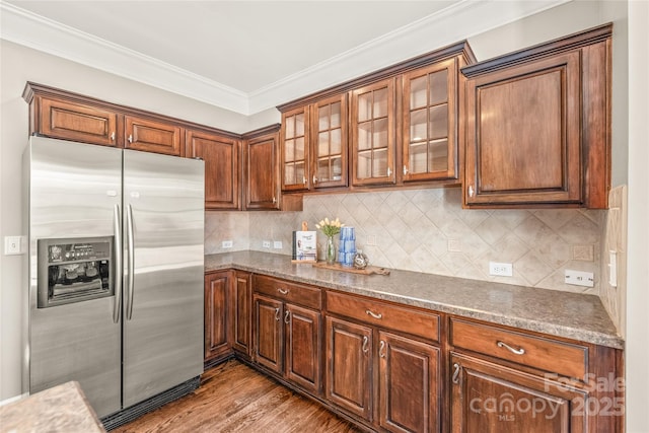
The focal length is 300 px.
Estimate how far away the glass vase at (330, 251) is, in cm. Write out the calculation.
Endpoints: (331, 236), (330, 264)
True size ≈ 25.7 cm
Size in the image = √((331 - 330)² + (264 - 236)²) = 28 px
Distance = focal length × true size / size in the image = 300 × 25.7 / 28 = 275.4 cm
